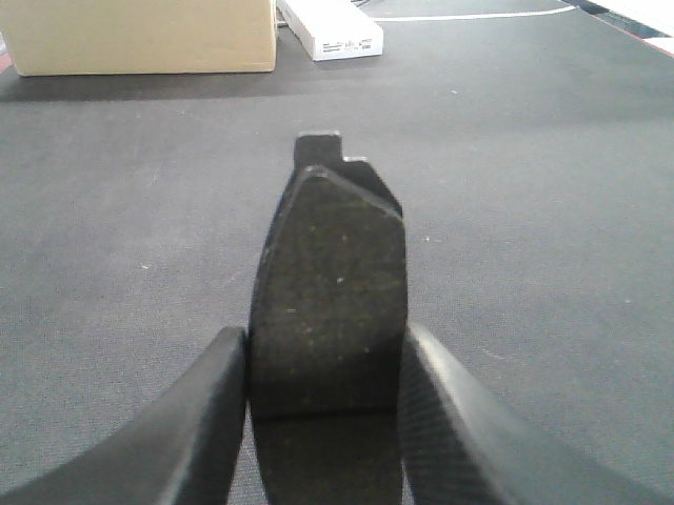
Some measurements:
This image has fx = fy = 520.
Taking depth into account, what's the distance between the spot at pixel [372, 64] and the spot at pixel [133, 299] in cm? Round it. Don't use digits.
sixty-seven centimetres
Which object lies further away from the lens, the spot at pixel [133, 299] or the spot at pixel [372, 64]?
the spot at pixel [372, 64]
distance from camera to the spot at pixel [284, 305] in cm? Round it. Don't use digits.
twelve centimetres
